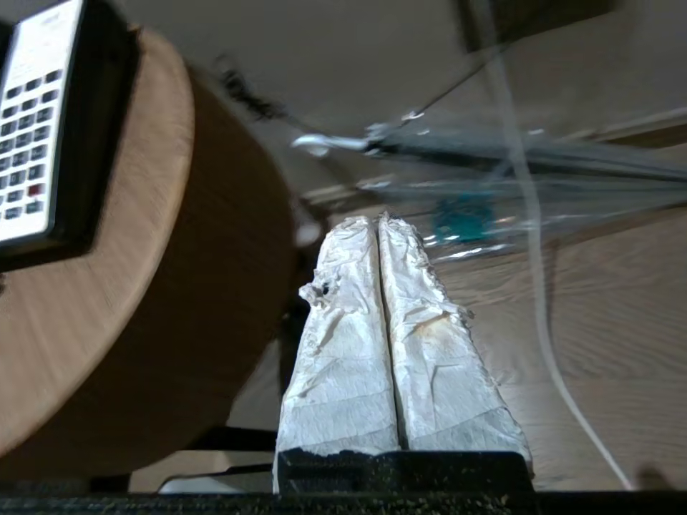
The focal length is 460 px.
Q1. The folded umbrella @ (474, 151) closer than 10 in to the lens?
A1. No

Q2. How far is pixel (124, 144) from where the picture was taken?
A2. 34.6 cm

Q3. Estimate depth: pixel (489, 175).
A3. 71.1 cm

